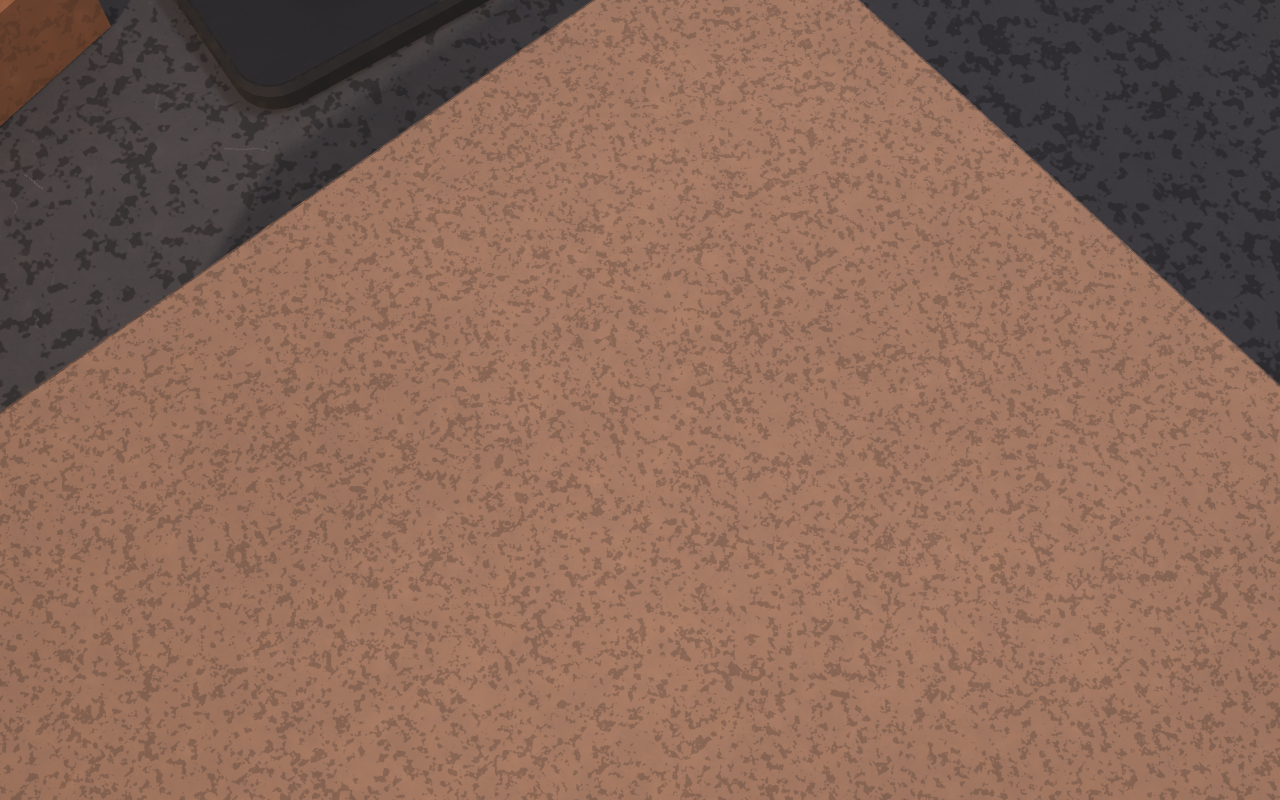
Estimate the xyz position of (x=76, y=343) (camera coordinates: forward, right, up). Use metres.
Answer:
(0.345, -0.119, 0.012)

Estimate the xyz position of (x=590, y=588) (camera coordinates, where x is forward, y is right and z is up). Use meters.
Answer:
(0.251, -0.008, -0.029)

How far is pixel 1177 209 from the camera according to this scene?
1.182 ft

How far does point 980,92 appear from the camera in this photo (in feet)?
1.219

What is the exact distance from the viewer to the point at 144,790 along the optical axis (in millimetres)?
238

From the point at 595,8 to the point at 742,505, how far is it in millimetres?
97

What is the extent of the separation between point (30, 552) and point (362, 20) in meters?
0.162

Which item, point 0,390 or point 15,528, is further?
point 0,390

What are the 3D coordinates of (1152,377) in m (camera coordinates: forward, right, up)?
(0.266, 0.083, 0.004)

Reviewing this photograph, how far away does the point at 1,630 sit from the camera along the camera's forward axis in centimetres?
24.7

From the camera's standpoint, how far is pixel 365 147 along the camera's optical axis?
1.194 feet

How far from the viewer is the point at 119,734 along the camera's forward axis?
241 mm

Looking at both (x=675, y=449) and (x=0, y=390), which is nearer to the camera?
(x=675, y=449)

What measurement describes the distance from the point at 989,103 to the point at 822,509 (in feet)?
0.495

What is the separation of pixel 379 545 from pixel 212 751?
0.128ft

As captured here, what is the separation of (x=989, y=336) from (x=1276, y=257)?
0.121 meters

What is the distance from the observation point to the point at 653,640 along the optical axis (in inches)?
9.75

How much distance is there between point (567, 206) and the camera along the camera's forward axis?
0.277 metres

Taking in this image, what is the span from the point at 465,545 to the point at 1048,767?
0.094 metres

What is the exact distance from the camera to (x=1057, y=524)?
0.839ft
